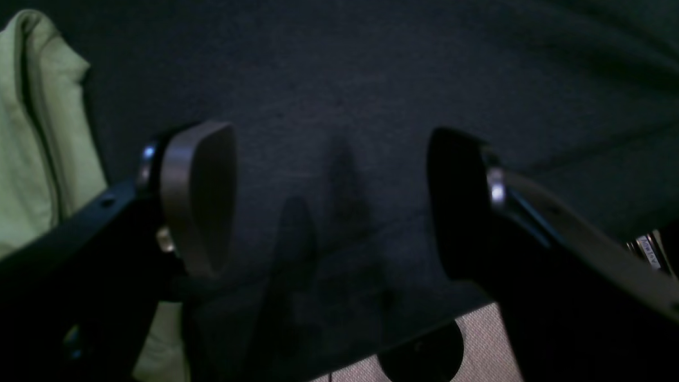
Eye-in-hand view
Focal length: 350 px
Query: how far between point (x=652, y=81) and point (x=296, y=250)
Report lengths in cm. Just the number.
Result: 21.1
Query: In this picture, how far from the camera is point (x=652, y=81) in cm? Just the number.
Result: 19.2
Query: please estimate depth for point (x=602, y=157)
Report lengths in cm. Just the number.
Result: 18.7
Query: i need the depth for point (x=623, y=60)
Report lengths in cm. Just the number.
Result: 19.2
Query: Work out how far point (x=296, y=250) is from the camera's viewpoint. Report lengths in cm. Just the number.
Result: 17.6
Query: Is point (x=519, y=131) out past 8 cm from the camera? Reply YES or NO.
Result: YES.
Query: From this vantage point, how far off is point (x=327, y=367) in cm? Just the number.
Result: 17.4
